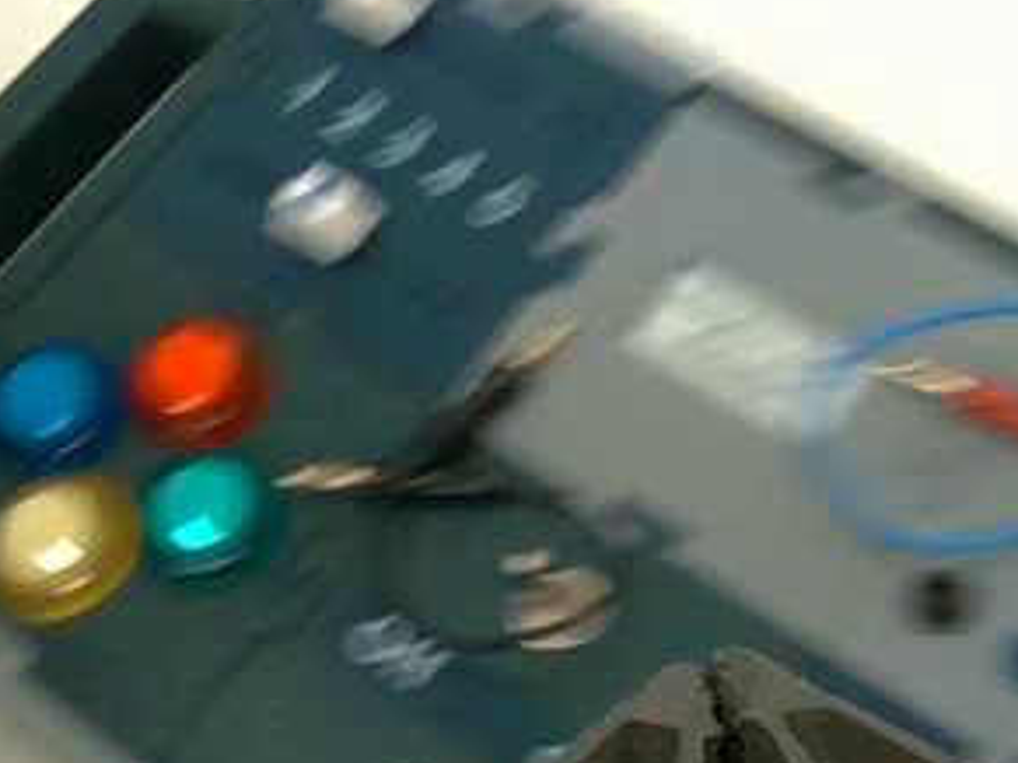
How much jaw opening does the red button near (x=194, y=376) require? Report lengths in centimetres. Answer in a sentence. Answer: Measured across, the red button near (x=194, y=376) comes to 3 centimetres.
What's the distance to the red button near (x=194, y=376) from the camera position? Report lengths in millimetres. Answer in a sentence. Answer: The estimated depth of the red button near (x=194, y=376) from the camera is 332 millimetres.
